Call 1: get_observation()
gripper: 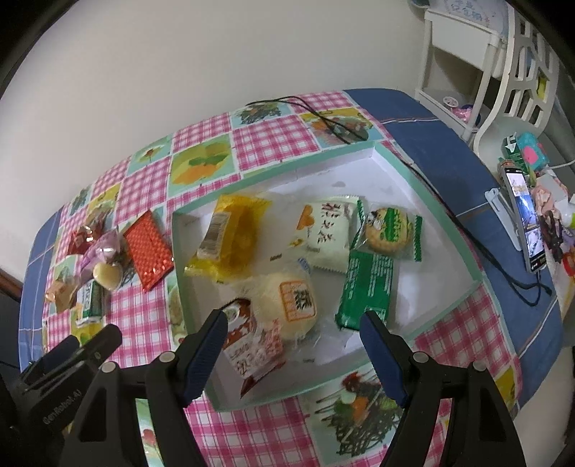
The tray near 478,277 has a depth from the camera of 6.8 inches.
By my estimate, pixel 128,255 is 10.4 inches from the camera.
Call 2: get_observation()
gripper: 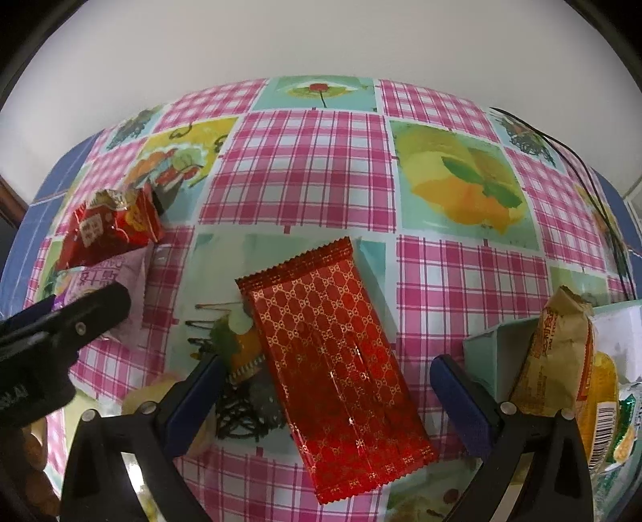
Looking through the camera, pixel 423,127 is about 6.6 inches away.
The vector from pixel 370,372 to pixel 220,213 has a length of 4.9 inches.
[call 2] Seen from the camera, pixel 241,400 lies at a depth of 4.2 inches.
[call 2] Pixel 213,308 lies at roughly 4.8 inches from the camera.
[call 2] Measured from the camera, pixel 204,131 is 6.8 inches away.
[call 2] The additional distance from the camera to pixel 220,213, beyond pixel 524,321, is 2.2 inches.
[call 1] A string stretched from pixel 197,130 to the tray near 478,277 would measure 20.1 inches.
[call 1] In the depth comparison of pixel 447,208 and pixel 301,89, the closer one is pixel 447,208.
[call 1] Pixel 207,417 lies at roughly 6.5 inches from the camera.
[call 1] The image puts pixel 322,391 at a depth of 6.7 inches.
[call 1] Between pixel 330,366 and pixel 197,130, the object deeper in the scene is pixel 197,130.
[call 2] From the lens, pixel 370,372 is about 4.0 inches away.
